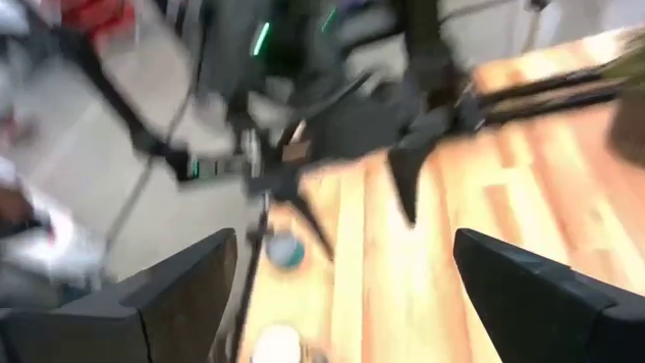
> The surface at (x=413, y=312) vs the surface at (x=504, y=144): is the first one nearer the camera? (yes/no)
yes
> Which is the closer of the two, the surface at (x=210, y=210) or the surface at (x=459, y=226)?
the surface at (x=459, y=226)
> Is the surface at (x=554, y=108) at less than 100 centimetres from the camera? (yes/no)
yes
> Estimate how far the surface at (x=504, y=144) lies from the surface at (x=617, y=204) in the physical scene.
about 17.9 centimetres
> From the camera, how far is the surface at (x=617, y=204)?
about 44.6 centimetres
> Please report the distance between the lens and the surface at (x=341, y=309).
about 49.1 centimetres
